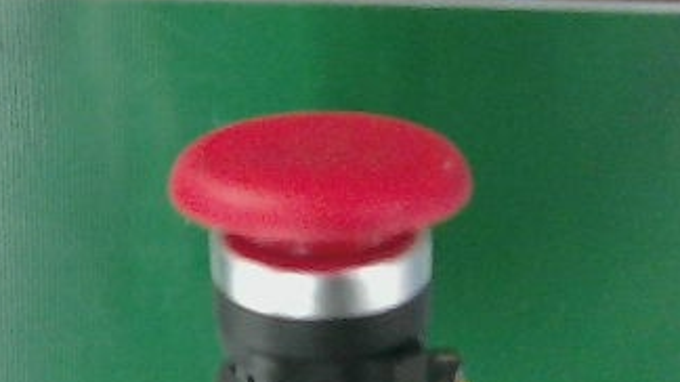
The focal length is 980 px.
Operator: How far away from the viewer does the red button sit (millimetres)?
Robot: ~132 mm.
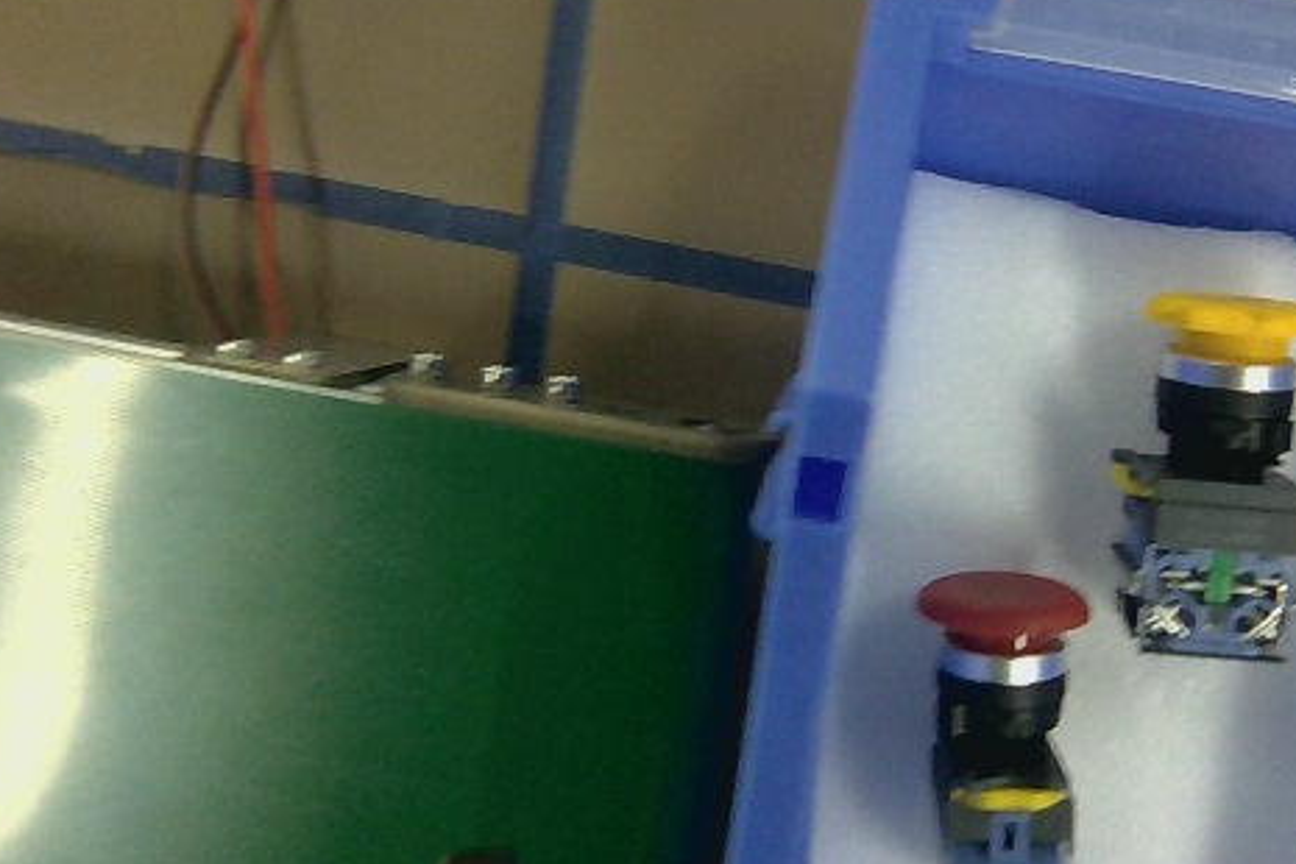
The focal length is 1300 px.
Operator: How far away from the viewer does the red button sit (millimetres)?
Robot: ~279 mm.
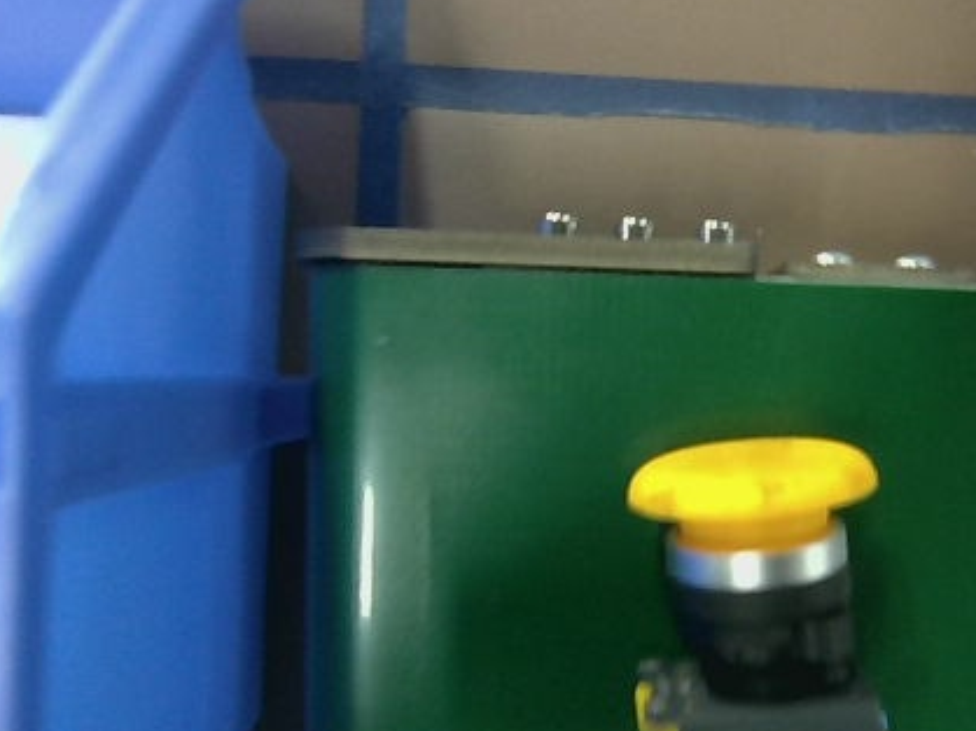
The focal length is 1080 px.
Operator: How far away from the viewer does the yellow button at column 750, row 493 sit (millimetres)?
Robot: ~179 mm.
